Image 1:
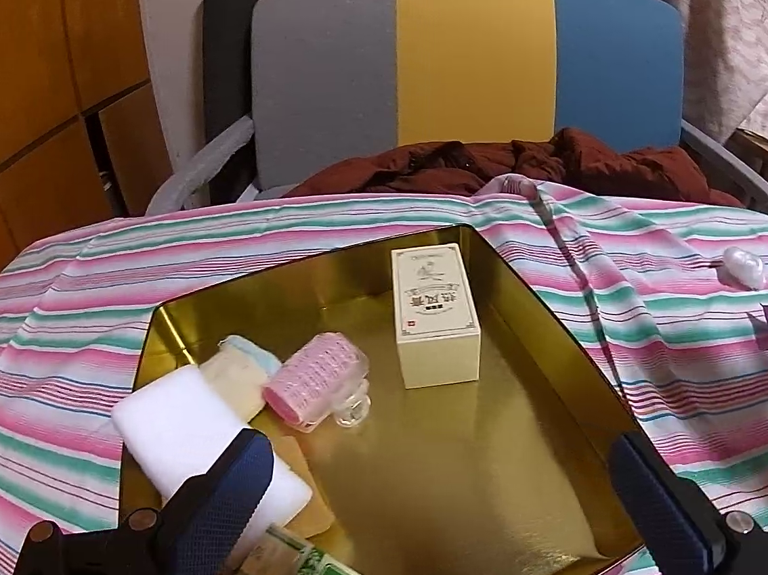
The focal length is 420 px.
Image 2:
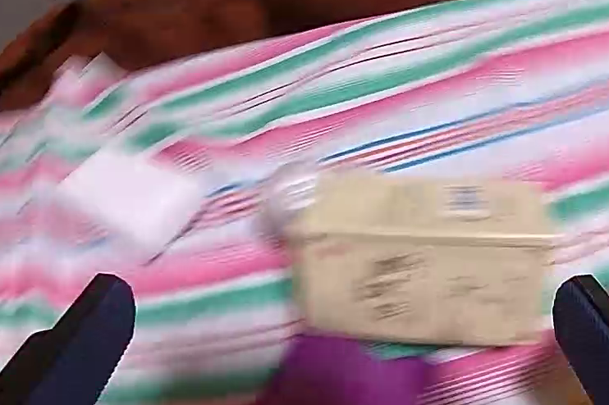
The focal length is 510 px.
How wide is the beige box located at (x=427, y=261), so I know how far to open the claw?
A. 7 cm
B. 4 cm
A. 7 cm

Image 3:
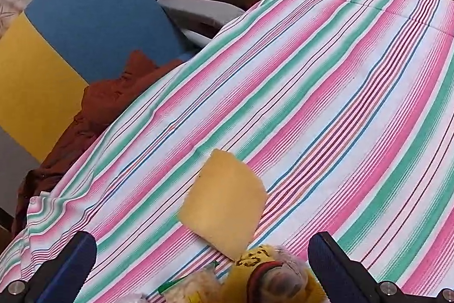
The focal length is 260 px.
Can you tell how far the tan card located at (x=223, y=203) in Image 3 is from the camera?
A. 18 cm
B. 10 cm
A. 18 cm

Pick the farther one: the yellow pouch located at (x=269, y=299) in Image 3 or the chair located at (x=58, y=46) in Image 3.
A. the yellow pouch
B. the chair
B. the chair

